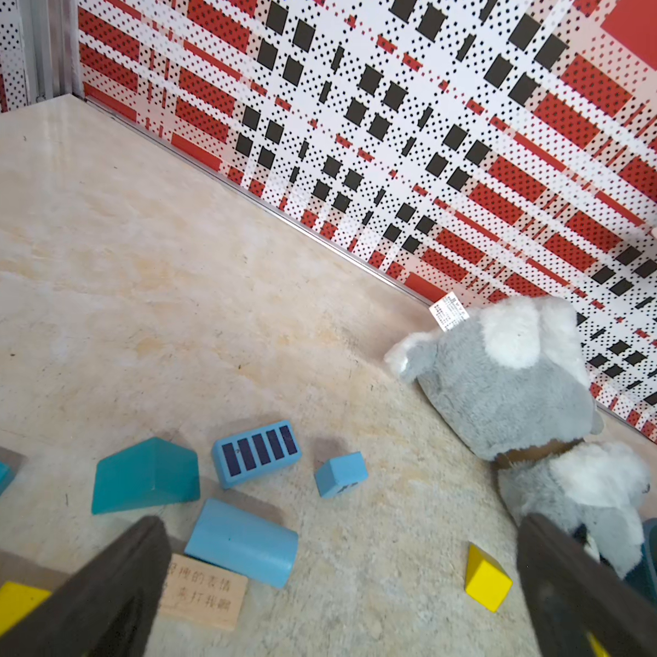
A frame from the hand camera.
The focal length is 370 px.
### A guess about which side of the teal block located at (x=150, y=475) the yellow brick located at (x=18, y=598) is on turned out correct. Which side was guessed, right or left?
Left

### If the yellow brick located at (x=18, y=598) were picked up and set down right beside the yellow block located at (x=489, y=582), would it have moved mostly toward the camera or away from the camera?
Away from the camera

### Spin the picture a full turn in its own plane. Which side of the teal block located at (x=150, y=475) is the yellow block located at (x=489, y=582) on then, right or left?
Right

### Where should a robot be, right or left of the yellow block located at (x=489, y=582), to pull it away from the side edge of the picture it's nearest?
Left

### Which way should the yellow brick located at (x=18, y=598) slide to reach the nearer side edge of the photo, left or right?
Left

